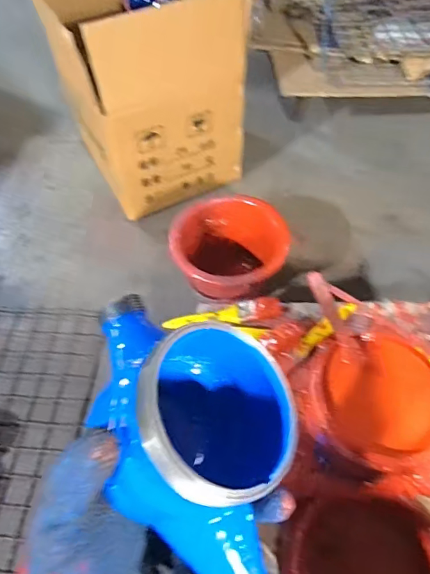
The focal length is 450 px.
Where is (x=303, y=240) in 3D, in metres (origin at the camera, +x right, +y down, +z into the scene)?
(0.199, -0.104, 0.997)

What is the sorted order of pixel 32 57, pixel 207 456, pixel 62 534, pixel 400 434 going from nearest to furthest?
pixel 62 534 → pixel 207 456 → pixel 400 434 → pixel 32 57

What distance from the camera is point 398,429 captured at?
463mm

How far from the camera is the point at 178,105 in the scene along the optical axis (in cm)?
85.3

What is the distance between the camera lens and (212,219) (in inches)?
33.64

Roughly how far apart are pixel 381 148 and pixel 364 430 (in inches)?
34.20

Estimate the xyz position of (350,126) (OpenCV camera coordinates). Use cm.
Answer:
(35.6, -42.3, 116.0)

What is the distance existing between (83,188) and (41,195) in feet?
0.33

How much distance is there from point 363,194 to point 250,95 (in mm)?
453

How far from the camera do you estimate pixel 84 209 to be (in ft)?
3.42

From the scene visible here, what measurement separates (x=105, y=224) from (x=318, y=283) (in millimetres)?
673

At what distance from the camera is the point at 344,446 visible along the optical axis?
46.5 centimetres

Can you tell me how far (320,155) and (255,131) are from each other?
26.7cm

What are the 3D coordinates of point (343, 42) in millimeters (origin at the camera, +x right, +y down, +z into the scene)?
(287, -545, 980)

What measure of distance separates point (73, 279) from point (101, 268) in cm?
6.3

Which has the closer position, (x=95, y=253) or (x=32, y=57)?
(x=95, y=253)

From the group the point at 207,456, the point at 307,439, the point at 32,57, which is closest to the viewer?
the point at 207,456

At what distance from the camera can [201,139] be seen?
3.078 ft

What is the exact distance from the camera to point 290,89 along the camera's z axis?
0.95 meters

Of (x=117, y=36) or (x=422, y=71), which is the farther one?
(x=422, y=71)

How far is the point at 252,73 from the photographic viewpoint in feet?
3.95

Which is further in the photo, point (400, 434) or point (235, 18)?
point (235, 18)

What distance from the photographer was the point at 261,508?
0.22 meters
